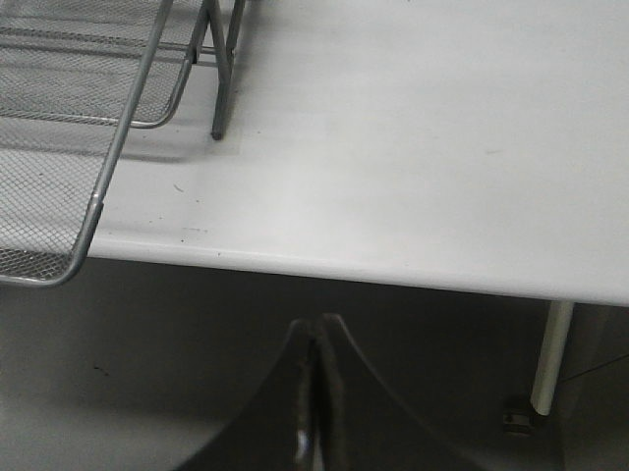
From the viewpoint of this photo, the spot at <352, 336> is 99.4 centimetres away.
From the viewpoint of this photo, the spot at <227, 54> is 43.8 centimetres away.
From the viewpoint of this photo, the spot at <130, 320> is 100.9 centimetres away.
